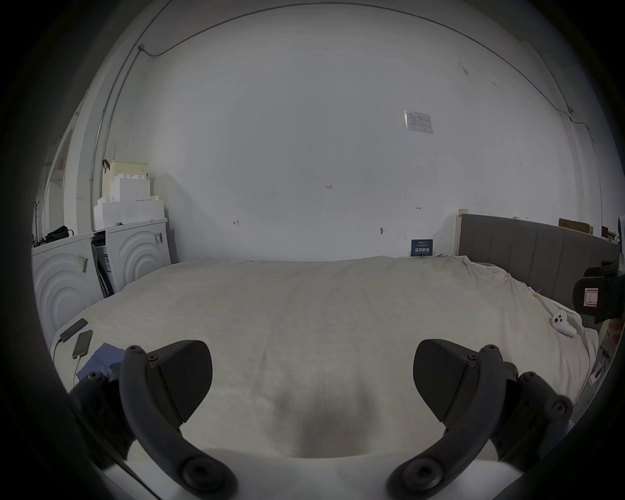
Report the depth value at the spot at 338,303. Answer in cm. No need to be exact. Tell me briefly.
The z-distance from the camera to the spot at 338,303 is 59 cm.
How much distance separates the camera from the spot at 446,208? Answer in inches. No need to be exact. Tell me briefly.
In this image, the depth of the spot at 446,208 is roughly 42 in.
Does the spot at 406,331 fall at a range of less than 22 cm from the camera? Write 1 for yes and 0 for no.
0
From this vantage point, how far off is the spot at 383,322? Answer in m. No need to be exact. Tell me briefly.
The spot at 383,322 has a depth from the camera of 0.47 m.
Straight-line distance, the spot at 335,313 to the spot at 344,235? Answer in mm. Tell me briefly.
The spot at 344,235 lies at a distance from the spot at 335,313 of about 719 mm.
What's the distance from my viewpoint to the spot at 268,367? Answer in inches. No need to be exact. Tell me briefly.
The z-distance from the camera to the spot at 268,367 is 13 in.
